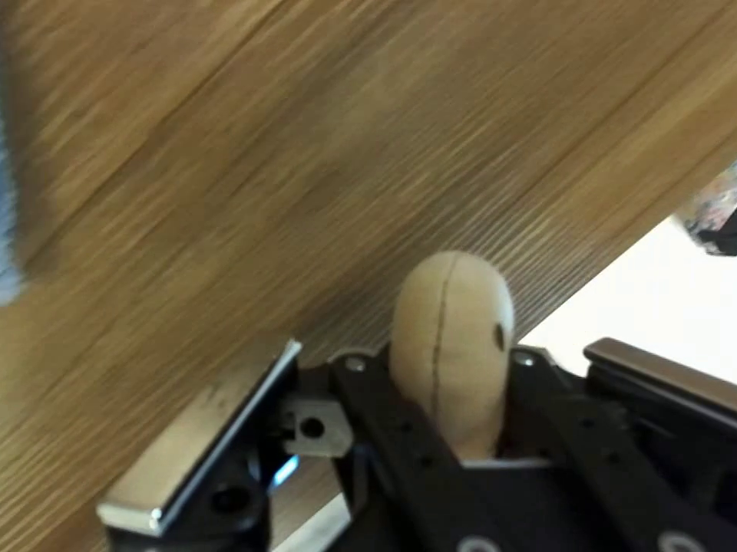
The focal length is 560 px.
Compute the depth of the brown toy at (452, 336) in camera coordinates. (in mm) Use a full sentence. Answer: The depth of the brown toy at (452, 336) is 127 millimetres.
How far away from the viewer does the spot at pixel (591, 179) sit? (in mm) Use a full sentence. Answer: The camera is separated from the spot at pixel (591, 179) by 207 millimetres.
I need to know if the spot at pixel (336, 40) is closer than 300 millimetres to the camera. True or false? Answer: true
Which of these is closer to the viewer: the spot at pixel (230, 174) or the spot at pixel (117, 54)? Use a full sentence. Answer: Between the spot at pixel (117, 54) and the spot at pixel (230, 174), the nearer to the camera turns out to be the spot at pixel (117, 54).
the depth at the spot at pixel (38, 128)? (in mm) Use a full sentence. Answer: From where the picture was taken, the spot at pixel (38, 128) is about 137 millimetres away.
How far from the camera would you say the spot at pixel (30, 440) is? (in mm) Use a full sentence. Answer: The depth of the spot at pixel (30, 440) is 173 millimetres.
